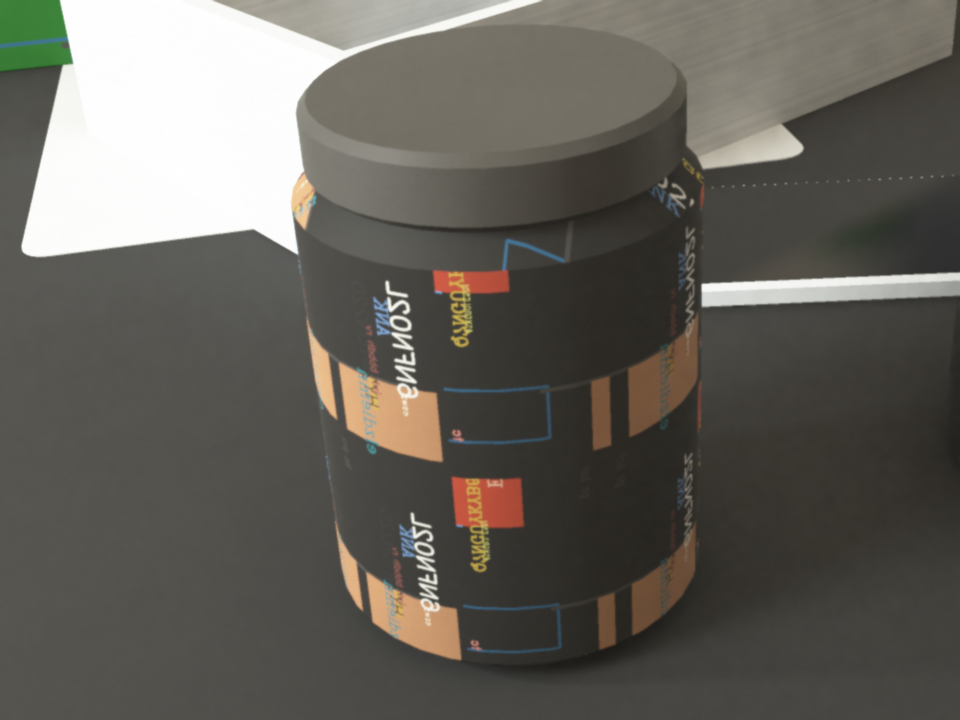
Please tell me whether the point at (342,45) or the jar located at (506,334) is farther from the camera.
The point at (342,45)
Can you tell if the point at (155,1) is closer to the camera than the point at (671,292)? True or false?
False
Camera-wise, the point at (231,285) or the point at (462,70), which is closer?
The point at (462,70)
